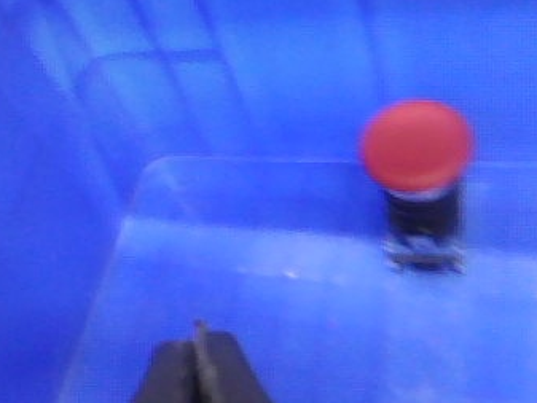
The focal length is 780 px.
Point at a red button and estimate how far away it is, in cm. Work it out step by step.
Location: (418, 144)
Endpoints: (360, 146), (472, 146)
Apparent span = 472 - 360 = 112 px
True span ≈ 3.8 cm
Distance from the camera = focal length * true span / apparent span = 780 * 3.8 / 112 = 26.5 cm
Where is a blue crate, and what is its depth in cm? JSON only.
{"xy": [88, 153], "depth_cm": 37.2}
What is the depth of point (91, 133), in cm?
37.2
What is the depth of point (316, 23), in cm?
30.7
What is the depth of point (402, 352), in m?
0.320
